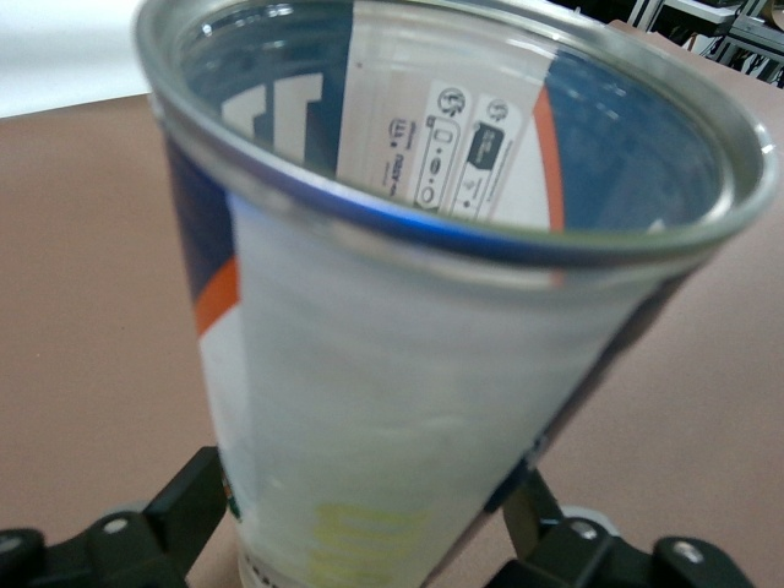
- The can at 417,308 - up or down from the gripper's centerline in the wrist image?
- Up
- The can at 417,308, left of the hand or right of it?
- Right
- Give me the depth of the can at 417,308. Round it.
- 7 centimetres
